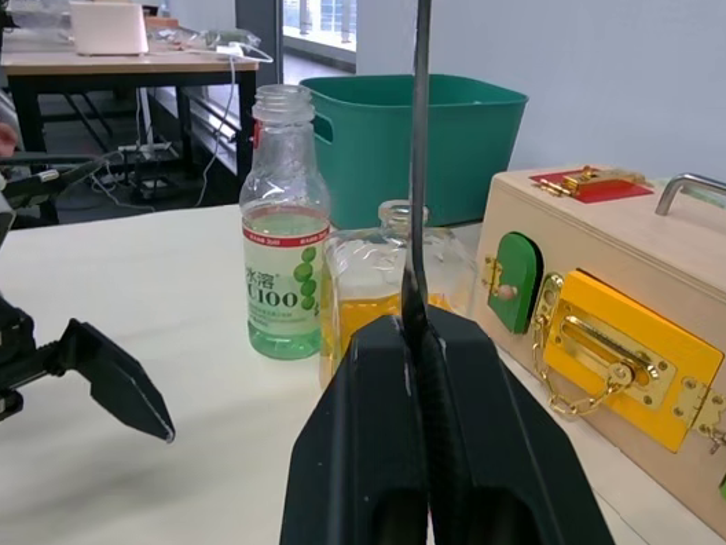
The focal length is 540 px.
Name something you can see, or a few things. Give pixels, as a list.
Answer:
- stem [420, 128]

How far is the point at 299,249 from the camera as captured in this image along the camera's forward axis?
0.38m

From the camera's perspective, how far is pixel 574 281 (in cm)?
35.7

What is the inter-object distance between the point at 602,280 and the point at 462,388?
30.9 cm

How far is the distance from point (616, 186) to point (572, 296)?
0.11 m

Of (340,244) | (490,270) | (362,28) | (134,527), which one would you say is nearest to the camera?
(134,527)

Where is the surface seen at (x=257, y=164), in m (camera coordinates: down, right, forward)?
(-0.073, -0.071, 0.367)

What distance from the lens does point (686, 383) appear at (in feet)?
0.97

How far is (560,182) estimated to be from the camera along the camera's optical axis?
1.376 feet

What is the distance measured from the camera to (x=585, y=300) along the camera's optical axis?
0.35m

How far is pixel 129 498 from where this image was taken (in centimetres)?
29.2

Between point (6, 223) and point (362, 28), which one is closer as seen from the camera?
point (6, 223)

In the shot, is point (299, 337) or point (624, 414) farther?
point (299, 337)

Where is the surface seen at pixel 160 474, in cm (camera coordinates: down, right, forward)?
(11.8, -11.9, 30.9)

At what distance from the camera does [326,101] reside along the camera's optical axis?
1.873 ft

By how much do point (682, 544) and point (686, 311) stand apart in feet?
0.42

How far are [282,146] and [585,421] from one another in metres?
0.28

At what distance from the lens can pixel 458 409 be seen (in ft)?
0.22
